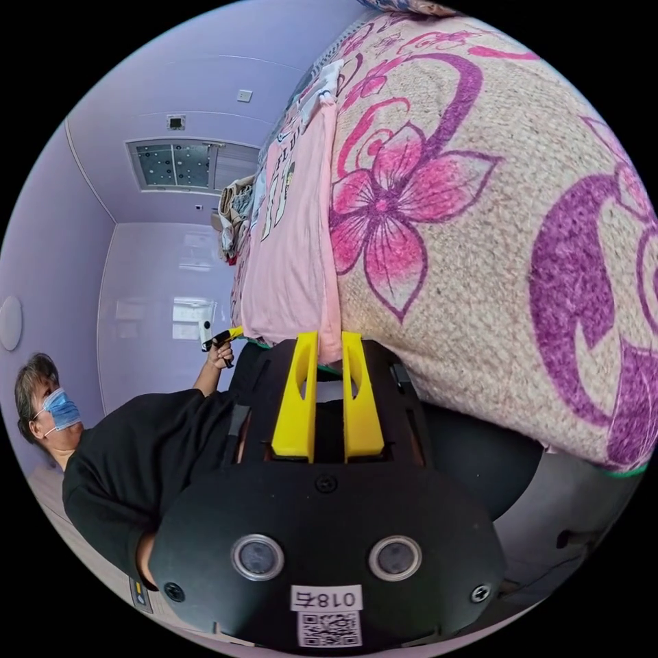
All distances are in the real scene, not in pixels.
The distance separating the point at 157,294 and the point at 403,223 is roughly 3.42 meters.
In the depth comparison of the point at 403,223 and the point at 222,287, the closer one is the point at 403,223.
As the crow flies, the point at 201,303 to the point at 222,287 is 0.43 meters.
From the viewpoint, the point at 216,242 is farther than the point at 402,290 by approximately 2.62 meters.
Measured from the camera, the point at 201,303 is 2.64 meters away.
